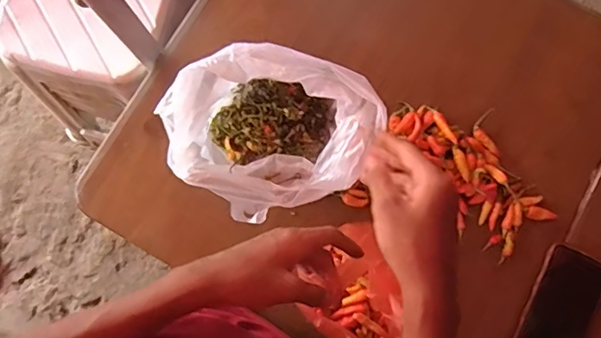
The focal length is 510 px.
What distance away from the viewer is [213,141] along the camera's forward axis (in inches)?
28.04

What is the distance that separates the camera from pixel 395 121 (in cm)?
70.4

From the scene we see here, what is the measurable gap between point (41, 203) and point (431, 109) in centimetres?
120.3

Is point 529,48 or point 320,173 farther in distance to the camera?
point 529,48

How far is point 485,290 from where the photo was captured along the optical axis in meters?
0.672

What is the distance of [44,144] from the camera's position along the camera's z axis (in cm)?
149.8

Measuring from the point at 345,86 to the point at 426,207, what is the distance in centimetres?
24.7

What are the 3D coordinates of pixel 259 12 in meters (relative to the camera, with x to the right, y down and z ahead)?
(-0.061, -0.232, 0.759)

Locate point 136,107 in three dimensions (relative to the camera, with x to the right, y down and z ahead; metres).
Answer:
(-0.235, -0.089, 0.738)

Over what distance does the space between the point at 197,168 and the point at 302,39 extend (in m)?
0.262

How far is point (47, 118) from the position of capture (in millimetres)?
1497

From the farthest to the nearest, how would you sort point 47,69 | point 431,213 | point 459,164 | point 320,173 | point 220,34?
point 47,69 → point 220,34 → point 459,164 → point 320,173 → point 431,213

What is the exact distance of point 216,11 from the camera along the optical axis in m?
0.762

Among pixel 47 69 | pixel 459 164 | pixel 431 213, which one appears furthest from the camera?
pixel 47 69

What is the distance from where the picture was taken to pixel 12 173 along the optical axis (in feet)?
4.896

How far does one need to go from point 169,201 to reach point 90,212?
11.5 centimetres

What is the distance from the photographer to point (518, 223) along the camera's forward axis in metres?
0.668

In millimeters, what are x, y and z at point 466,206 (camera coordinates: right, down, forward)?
(220, 50, 680)

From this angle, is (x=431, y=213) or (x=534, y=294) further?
(x=534, y=294)

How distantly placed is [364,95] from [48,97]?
0.721m

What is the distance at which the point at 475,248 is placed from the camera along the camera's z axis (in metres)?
0.683

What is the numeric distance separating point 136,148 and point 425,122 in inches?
15.89
